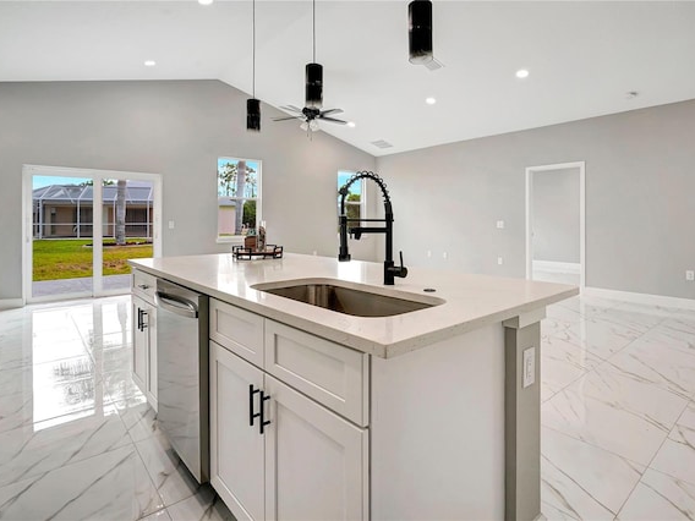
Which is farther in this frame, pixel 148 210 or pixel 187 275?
pixel 148 210

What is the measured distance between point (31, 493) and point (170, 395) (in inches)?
26.2

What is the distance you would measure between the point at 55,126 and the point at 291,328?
6248mm

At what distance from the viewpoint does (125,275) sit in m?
6.64

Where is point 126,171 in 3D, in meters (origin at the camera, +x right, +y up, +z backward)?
(-3.38, 1.36, -6.09)

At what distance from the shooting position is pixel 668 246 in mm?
5145

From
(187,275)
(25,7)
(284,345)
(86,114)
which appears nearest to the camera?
(284,345)

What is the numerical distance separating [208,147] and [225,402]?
6.18m

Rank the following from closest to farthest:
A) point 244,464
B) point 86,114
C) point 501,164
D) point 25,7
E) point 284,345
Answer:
point 284,345
point 244,464
point 25,7
point 86,114
point 501,164

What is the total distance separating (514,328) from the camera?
1.24 m

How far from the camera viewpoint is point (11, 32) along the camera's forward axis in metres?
3.89

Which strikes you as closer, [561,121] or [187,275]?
[187,275]

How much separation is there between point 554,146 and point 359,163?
4043 millimetres

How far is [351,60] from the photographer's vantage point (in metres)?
5.41

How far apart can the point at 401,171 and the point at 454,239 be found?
78.7 inches

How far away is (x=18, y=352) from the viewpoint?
353 cm

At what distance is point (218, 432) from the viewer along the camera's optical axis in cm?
149

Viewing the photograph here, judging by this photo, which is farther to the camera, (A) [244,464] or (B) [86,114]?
(B) [86,114]

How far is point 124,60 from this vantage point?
5.10 m

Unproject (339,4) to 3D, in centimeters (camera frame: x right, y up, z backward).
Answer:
(-9, 287, -440)

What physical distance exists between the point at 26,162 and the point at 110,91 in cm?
153

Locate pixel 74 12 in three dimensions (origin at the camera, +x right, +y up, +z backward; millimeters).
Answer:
(-2558, 2318, -3729)

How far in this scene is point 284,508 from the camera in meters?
1.15
